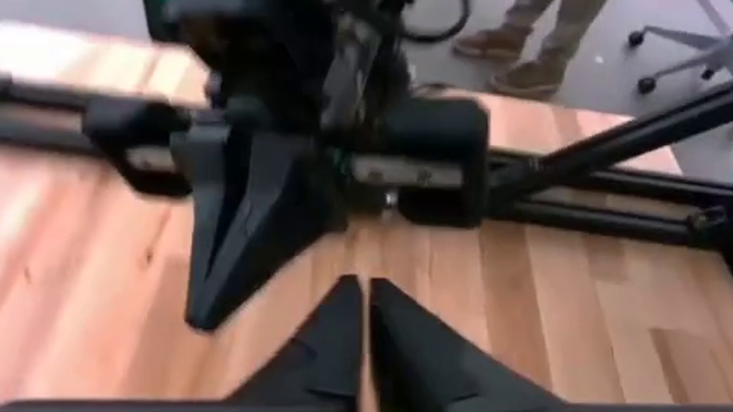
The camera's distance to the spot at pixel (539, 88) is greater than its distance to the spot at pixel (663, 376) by 130.3 centimeters.
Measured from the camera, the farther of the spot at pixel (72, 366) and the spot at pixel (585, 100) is the spot at pixel (585, 100).
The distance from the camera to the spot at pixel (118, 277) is 35.7 centimeters.
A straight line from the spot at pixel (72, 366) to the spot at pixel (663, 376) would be 42.1 centimeters long.
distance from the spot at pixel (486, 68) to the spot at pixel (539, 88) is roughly 18.6 centimeters
